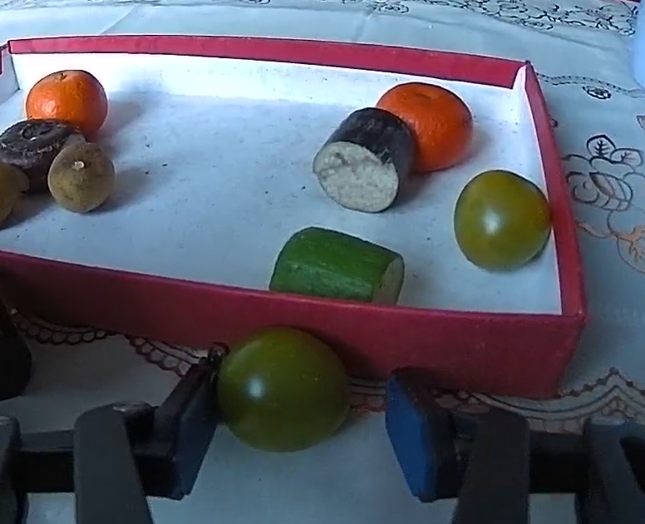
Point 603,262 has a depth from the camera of 8.8 in.
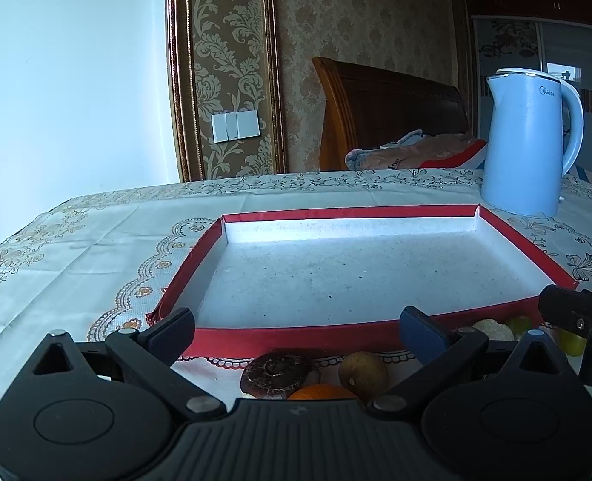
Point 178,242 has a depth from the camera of 15.0 in.
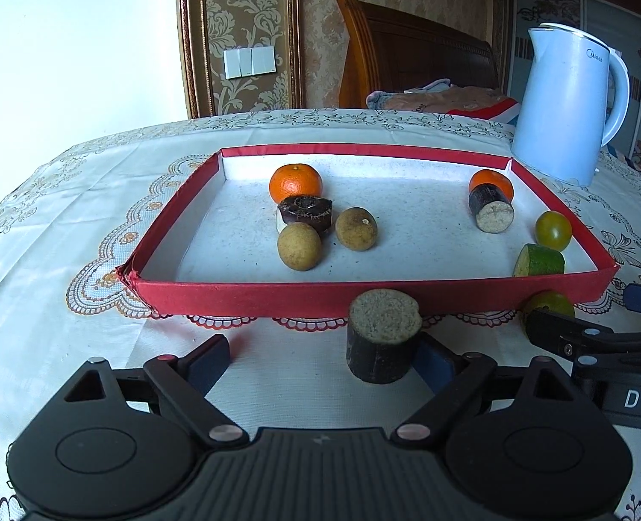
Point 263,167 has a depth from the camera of 12.0 in.
